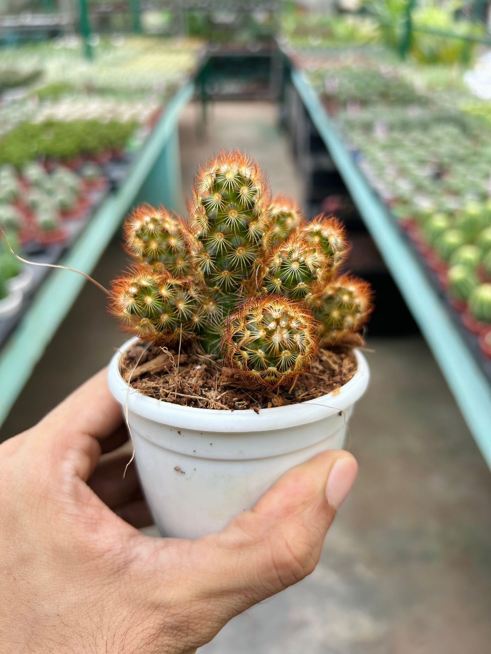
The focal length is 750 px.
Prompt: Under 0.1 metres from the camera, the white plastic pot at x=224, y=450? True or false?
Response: false

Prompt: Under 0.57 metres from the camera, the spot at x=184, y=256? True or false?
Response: true

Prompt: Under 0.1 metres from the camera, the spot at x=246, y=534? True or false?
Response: false

